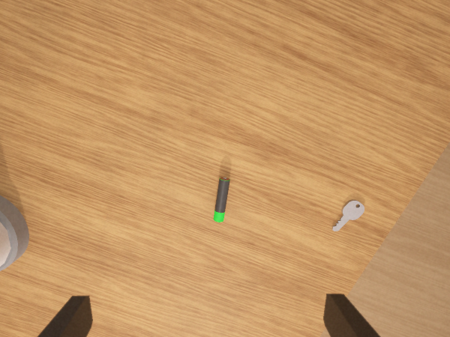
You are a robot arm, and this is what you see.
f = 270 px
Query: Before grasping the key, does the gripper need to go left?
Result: no
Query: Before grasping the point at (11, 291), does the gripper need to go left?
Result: yes
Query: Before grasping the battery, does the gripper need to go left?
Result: no
